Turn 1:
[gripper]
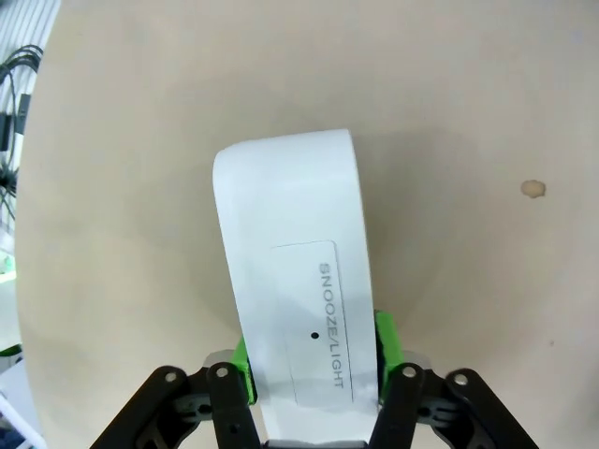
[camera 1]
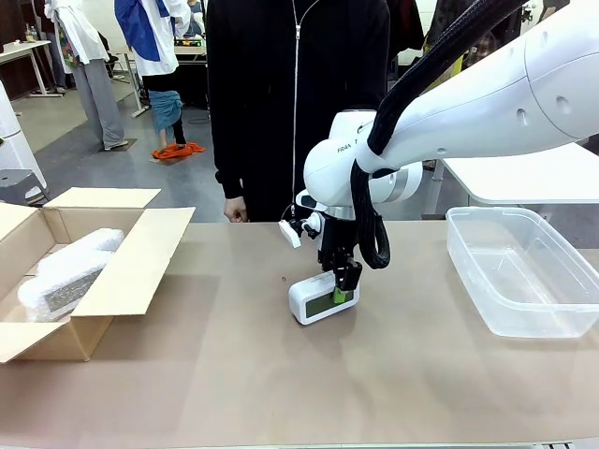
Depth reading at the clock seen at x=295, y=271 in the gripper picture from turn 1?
~10.5cm
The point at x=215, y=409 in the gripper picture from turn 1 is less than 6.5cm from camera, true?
nope
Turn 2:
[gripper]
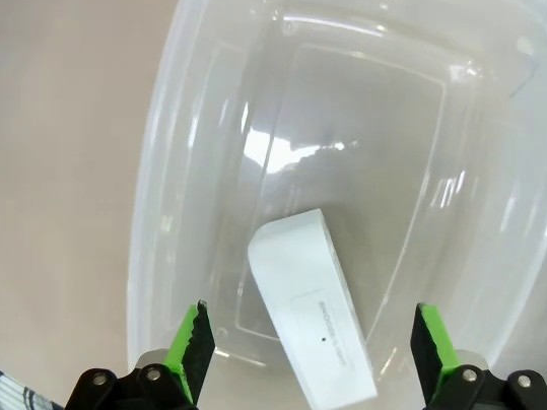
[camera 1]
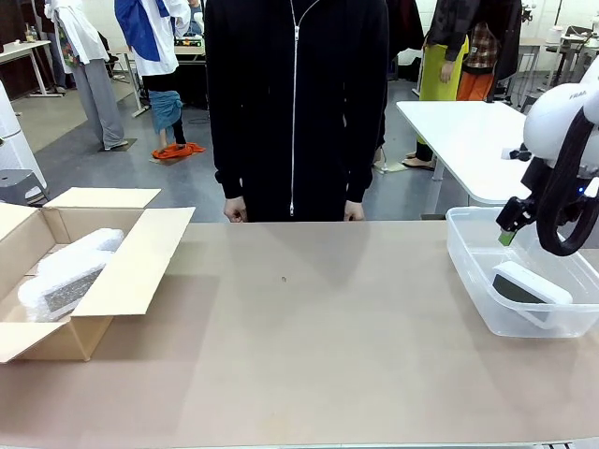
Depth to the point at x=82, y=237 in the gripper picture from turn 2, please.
~30.8cm
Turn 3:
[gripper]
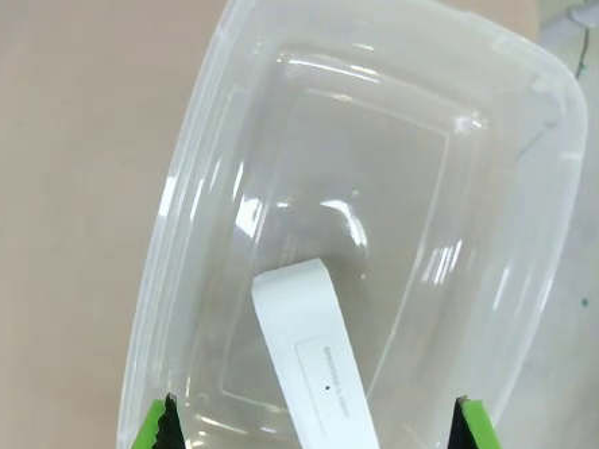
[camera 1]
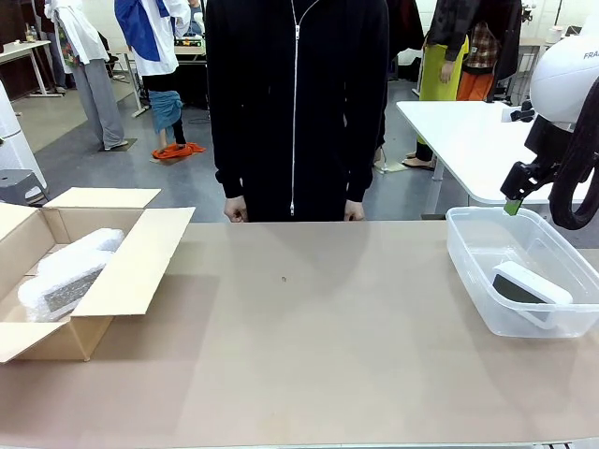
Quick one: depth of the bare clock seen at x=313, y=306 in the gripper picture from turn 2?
~21.4cm
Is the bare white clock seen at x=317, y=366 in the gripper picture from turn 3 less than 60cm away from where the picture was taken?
yep
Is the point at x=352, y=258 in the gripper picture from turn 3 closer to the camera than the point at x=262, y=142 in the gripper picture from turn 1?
nope
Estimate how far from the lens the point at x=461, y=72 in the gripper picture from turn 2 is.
~23.6cm
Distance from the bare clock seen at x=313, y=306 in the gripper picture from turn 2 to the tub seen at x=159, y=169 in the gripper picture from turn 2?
~11.8cm
